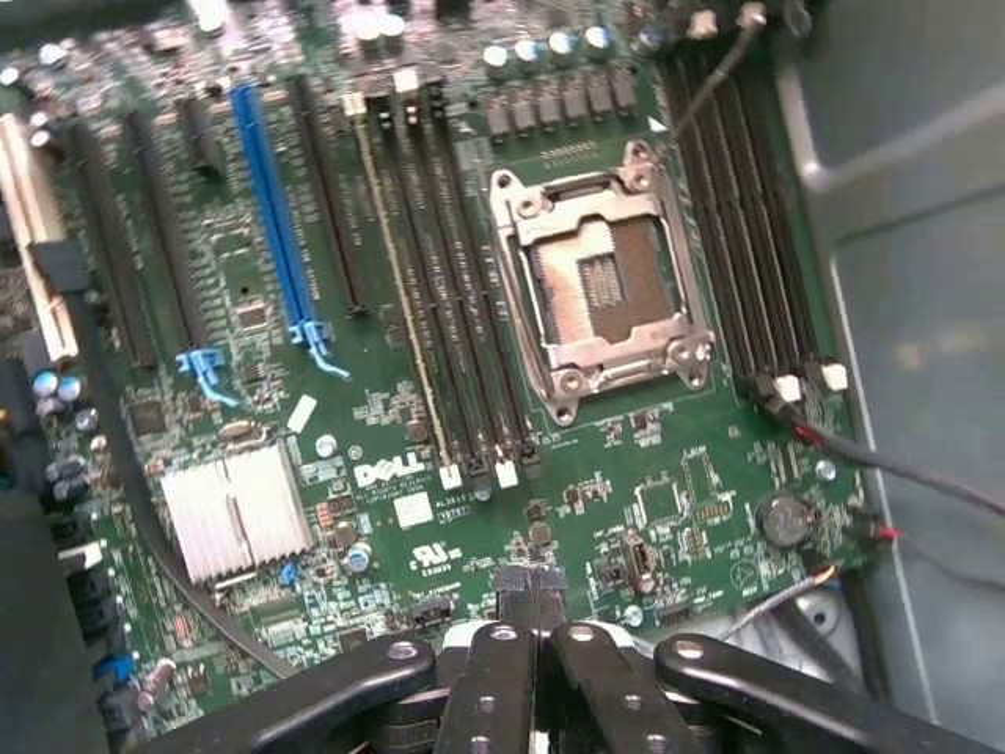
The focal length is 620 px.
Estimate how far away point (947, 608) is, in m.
0.238
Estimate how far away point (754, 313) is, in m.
0.251
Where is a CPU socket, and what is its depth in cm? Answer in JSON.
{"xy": [594, 258], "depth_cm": 24.5}
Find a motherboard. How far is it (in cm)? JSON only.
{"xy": [448, 321], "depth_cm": 24.1}
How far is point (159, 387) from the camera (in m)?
0.233
